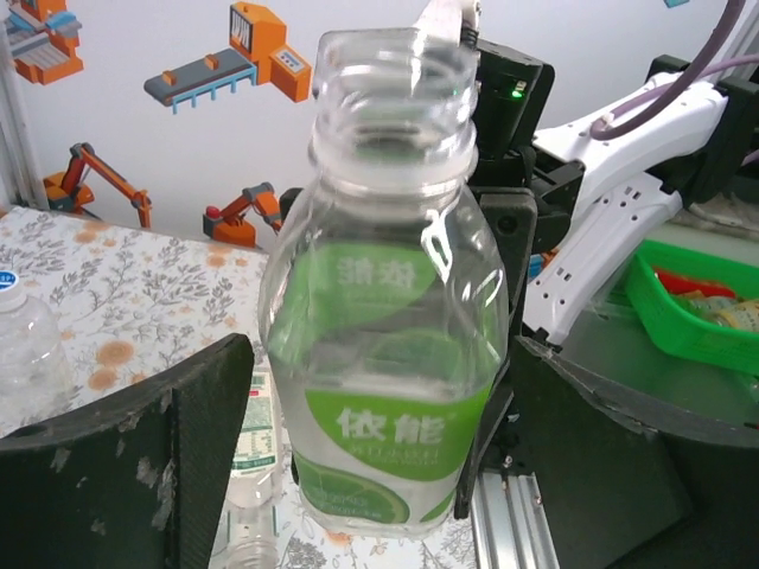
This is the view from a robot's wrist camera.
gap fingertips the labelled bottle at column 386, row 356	1.4 inches
